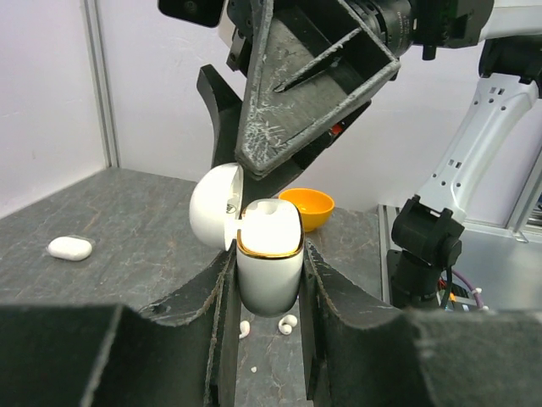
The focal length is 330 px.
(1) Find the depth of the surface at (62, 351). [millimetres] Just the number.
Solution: 31
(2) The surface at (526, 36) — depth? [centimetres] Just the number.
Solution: 39.6
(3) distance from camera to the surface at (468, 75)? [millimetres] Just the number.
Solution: 653
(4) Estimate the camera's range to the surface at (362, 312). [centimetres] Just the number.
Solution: 7.3
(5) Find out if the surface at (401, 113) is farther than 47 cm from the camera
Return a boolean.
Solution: true
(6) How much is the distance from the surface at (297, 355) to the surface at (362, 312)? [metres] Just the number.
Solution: 0.369
